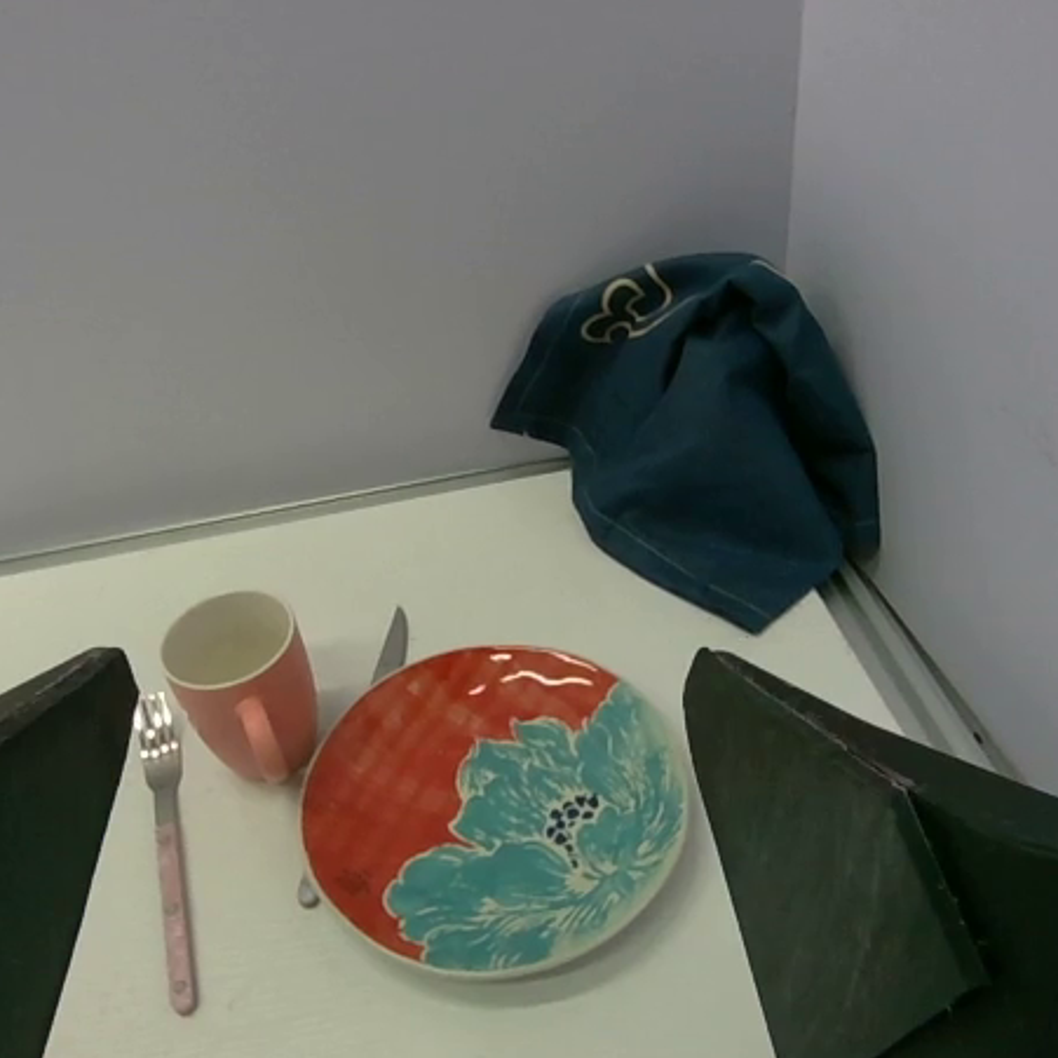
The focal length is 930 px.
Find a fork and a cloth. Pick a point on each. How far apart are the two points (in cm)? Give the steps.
Fork: at (158, 740), depth: about 61.9 cm
Cloth: at (695, 395), depth: about 64.3 cm
Gap in the image plane: about 43.6 cm
Depth gap = 64.3 - 61.9 = 2.4 cm
Straight-line distance = sqrt(gap in the image plane^2 + depth gap^2) = sqrt(43.6^2 + 2.4^2) = 43.7 cm
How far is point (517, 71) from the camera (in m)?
0.610
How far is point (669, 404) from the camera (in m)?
0.664
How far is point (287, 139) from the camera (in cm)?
62.7
